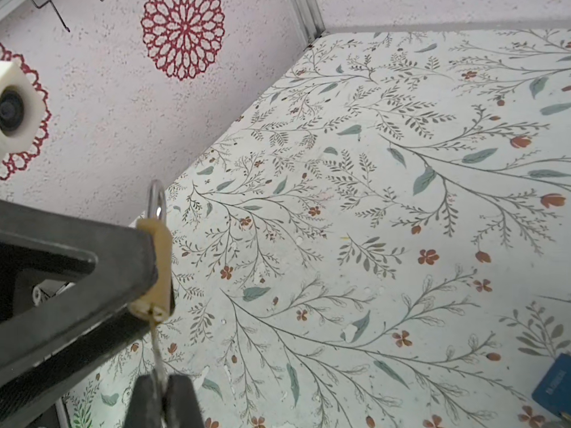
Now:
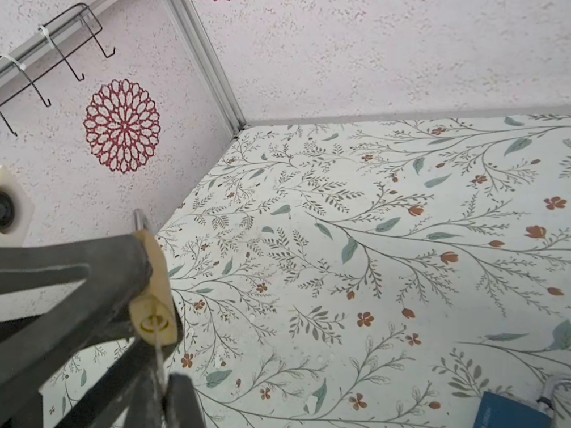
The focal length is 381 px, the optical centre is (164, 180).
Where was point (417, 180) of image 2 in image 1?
[531, 105]
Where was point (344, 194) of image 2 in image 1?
[430, 117]
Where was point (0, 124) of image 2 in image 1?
[54, 19]
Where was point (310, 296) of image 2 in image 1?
[368, 226]
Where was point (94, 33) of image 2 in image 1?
out of view
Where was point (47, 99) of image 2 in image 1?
out of view
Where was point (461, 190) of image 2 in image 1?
out of view
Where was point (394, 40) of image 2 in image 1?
out of view
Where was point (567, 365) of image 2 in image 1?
out of view
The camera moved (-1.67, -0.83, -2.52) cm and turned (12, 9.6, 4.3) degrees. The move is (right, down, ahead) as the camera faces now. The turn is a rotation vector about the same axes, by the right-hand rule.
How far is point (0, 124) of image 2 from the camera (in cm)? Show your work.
In image 1: (54, 19)
Lens distortion: small, but non-square pixels can throw off triangulation
Depth by eye ≈ 61.5 cm
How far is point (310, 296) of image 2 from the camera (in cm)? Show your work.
In image 1: (368, 226)
Lens distortion: small, but non-square pixels can throw off triangulation
Depth by eye ≈ 44.4 cm
